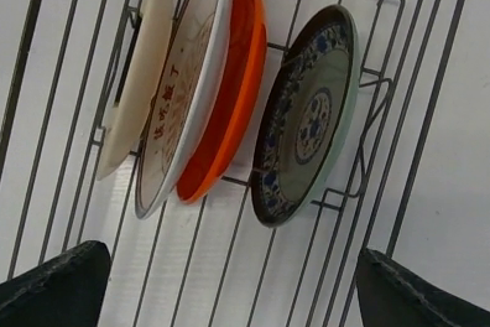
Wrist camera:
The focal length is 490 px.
If the gripper's fingertips can go 330 millimetres, is the cream-tan plate near (135, 73) close enough to reach in a straight line? True or false?
true
The cream-tan plate near (135, 73) stays where it is. Does the orange sunburst need to be moved left or right to reach it?
left
Going by the photo, to move the dish rack near (416, 148) to where the cream-tan plate near (135, 73) is, would you go right or left?
left
